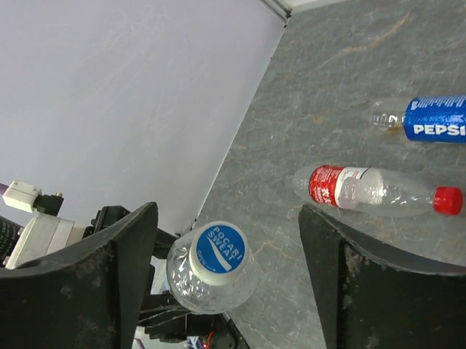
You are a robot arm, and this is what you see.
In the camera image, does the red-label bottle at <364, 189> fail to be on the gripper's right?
no

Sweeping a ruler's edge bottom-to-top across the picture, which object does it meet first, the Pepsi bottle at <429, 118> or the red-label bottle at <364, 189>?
the red-label bottle

